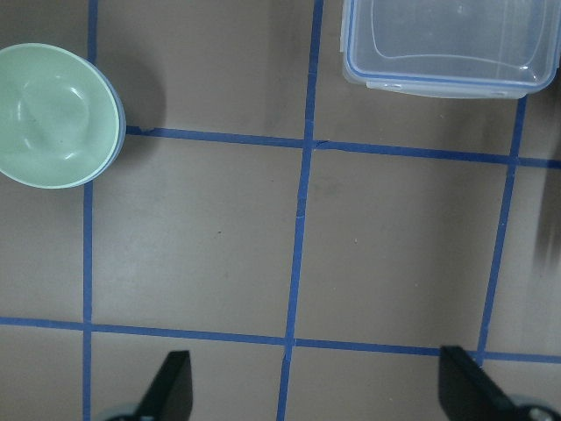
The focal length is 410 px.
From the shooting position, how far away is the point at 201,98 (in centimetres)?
45.6

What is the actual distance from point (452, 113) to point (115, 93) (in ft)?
1.19

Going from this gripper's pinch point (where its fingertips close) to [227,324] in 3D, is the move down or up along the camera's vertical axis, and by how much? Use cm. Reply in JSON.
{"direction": "down", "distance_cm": 8.1}

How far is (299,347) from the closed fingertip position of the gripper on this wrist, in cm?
35.8

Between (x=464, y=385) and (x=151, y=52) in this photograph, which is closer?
(x=464, y=385)

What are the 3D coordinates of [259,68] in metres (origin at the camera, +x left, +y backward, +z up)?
(0.026, -0.451, 0.157)

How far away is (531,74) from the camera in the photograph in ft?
1.24

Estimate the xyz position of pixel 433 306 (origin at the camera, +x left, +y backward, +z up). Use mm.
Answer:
(-182, -492, -116)

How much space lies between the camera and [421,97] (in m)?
0.46

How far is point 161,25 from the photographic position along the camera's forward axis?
445 mm

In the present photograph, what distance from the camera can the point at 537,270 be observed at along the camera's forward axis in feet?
1.60

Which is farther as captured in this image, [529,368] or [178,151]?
[529,368]

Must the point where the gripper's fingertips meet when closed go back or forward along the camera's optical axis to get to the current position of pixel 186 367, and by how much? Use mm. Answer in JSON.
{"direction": "back", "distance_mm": 22}

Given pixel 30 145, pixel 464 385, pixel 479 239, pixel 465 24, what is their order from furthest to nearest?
pixel 479 239, pixel 30 145, pixel 465 24, pixel 464 385

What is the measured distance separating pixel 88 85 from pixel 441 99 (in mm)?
383

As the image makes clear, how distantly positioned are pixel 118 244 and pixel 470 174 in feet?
1.37

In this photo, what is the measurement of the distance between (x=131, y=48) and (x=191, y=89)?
0.260 feet

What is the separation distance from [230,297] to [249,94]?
23.9 cm

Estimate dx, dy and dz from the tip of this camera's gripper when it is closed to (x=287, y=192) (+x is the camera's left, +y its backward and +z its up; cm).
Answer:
(0.5, -31.2, 7.9)

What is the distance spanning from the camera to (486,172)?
0.47m

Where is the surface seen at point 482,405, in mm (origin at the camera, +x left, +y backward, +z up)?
(-56, -113, -54)

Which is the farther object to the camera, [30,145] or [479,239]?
[479,239]

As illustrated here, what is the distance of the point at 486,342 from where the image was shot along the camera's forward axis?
0.50 metres

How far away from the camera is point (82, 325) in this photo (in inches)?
19.47

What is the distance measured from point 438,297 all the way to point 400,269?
6.0cm

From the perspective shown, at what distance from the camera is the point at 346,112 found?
459 millimetres

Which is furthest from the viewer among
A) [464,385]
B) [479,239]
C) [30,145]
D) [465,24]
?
[479,239]
